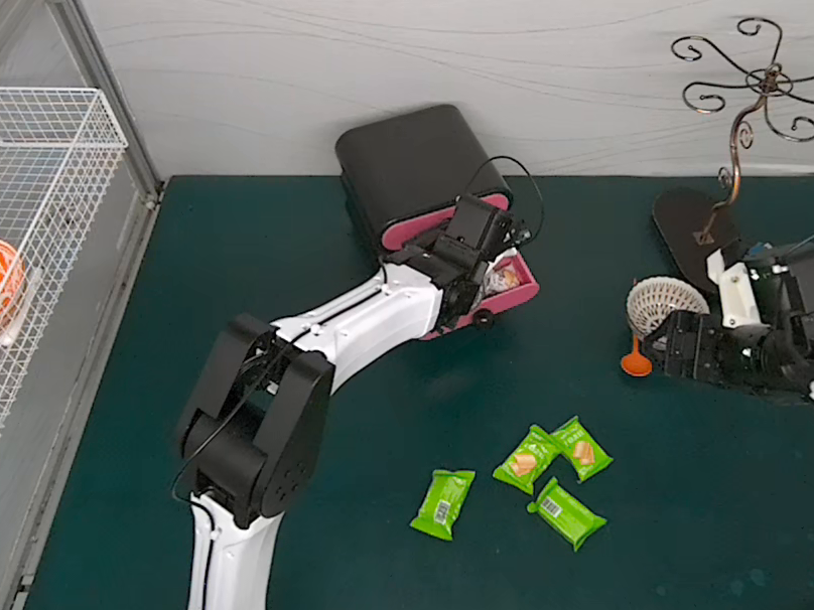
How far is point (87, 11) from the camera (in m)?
1.025
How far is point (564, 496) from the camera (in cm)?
88.6
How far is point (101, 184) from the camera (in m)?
0.784
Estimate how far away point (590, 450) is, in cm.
92.0
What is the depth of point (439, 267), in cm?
72.8
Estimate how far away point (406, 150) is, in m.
1.075
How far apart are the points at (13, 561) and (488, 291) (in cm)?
66.7
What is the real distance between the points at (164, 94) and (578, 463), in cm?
82.4
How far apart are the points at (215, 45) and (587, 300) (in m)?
0.658
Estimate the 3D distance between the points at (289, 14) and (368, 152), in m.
0.224
